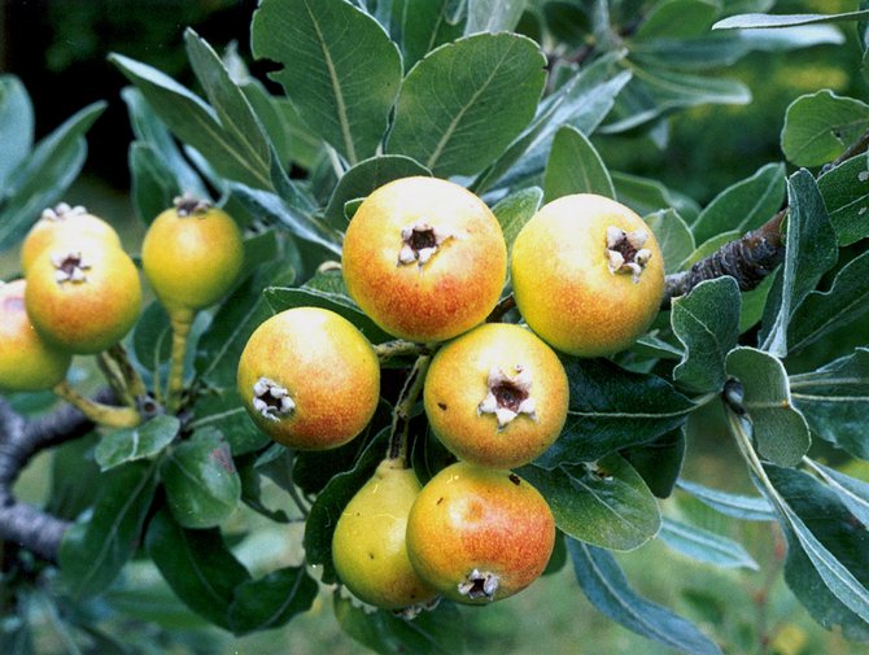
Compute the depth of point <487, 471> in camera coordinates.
I'd say 28.3 cm.

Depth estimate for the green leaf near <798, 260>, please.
The depth is 29.2 cm.

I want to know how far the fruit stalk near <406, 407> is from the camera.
30.4 cm from the camera.

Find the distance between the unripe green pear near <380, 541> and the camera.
Approximately 28.9 cm.

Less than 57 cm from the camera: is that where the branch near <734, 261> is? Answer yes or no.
Yes.

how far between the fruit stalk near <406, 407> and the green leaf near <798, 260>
I'd say 8.5 cm.

